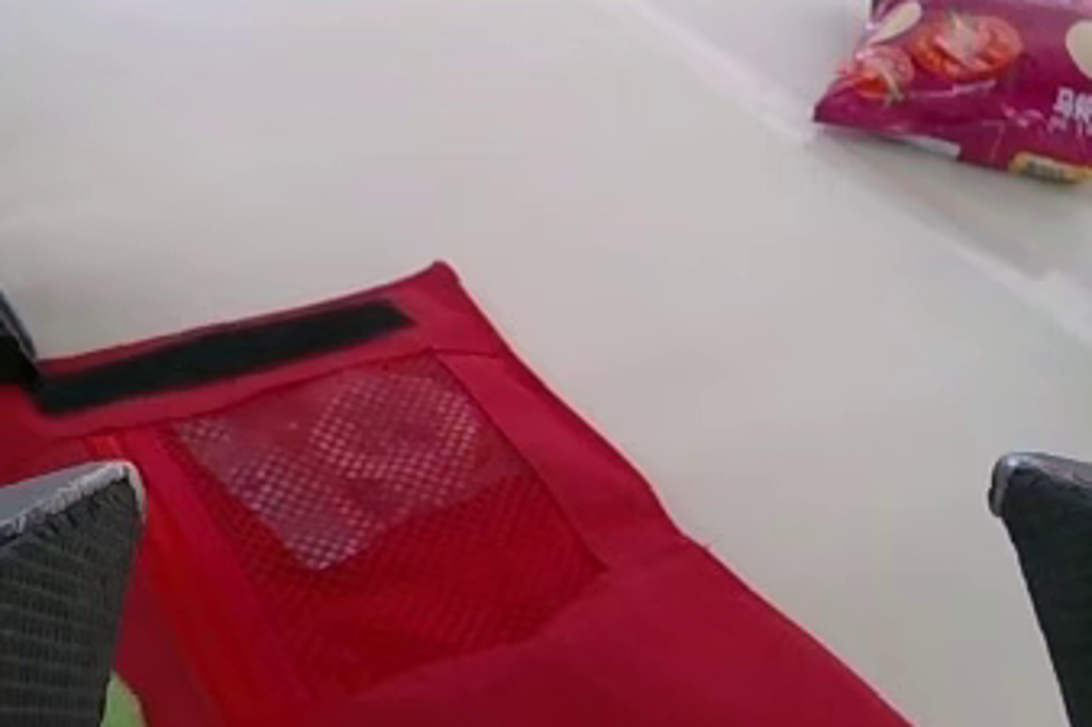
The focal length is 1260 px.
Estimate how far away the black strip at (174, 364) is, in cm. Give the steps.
Real span ≈ 12.4 cm
Edge pixels: (37, 397), (402, 311)
Span in pixels = √((402 - 37)² + (397 - 311)²) = 375 px
Depth = focal length × real span / span in pixels = 1260 × 12.4 / 375 = 41.7 cm
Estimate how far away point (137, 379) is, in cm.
39.3
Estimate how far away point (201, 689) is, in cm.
30.4
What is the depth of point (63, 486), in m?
0.09
